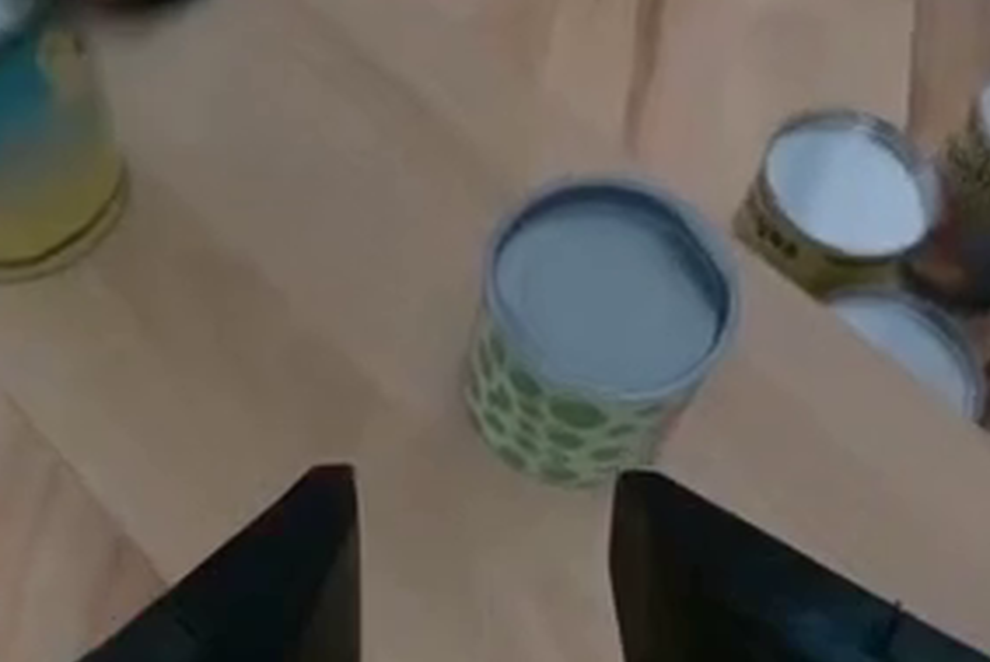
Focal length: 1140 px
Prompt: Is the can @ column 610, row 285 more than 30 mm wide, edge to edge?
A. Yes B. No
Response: A. Yes

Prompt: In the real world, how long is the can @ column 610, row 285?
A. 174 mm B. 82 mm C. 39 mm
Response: B. 82 mm

